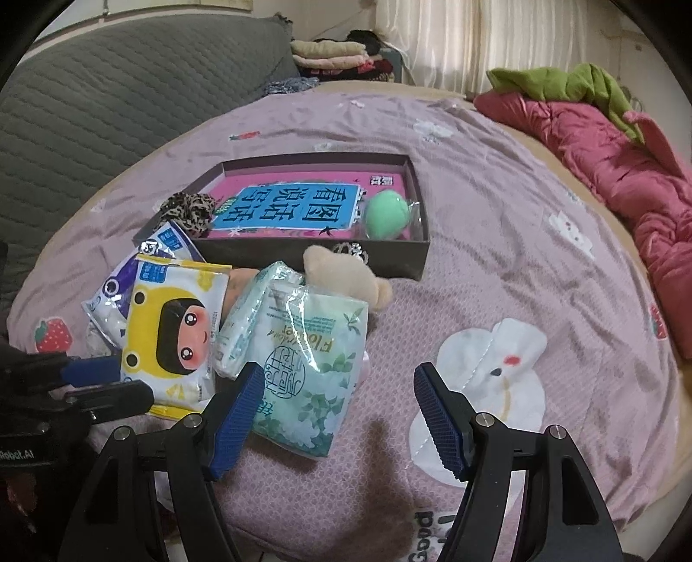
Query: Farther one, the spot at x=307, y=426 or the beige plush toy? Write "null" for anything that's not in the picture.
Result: The beige plush toy.
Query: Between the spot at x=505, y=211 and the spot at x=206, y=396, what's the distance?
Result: 36.1 centimeters.
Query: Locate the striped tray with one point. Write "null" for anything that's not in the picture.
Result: null
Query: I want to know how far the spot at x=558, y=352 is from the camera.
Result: 15.8 centimeters.
